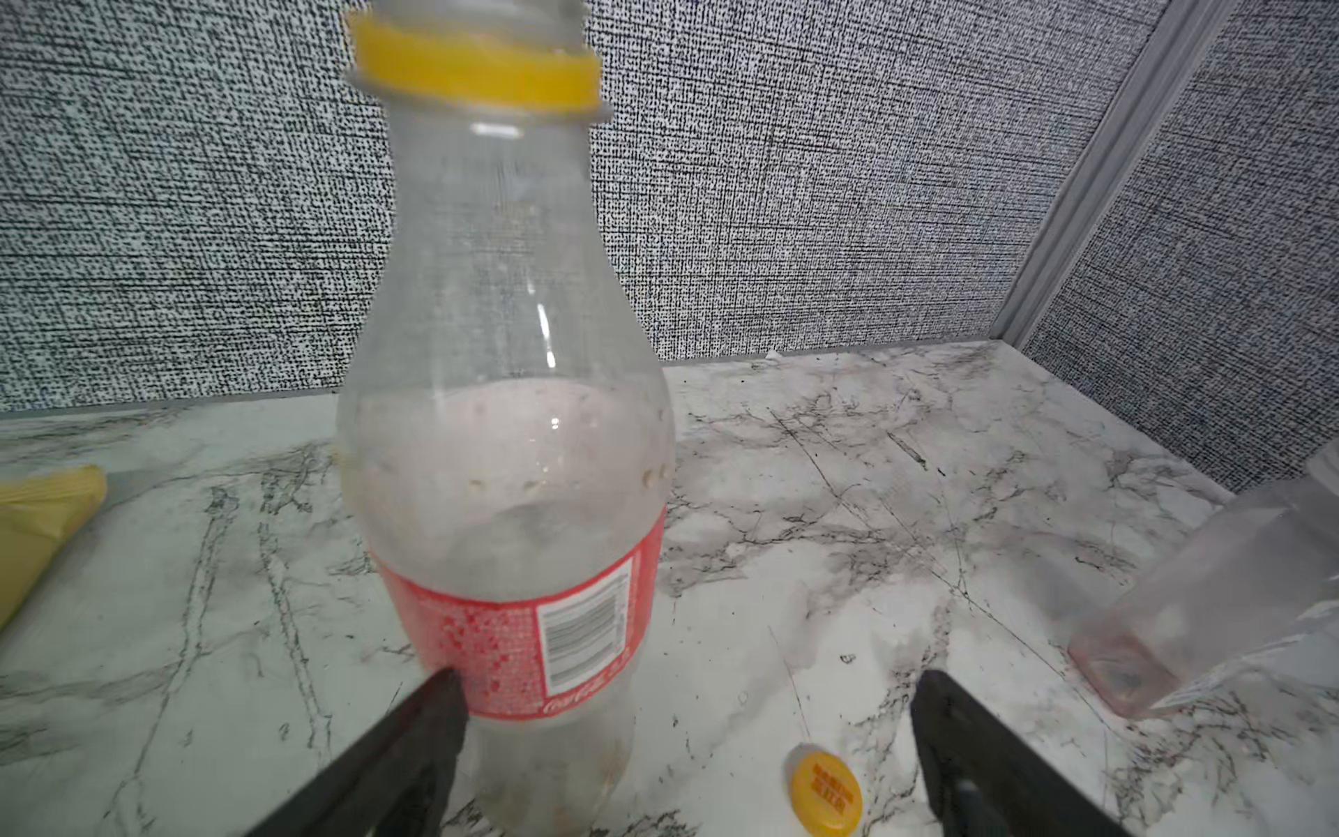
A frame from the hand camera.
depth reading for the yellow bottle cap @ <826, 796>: 20 centimetres.
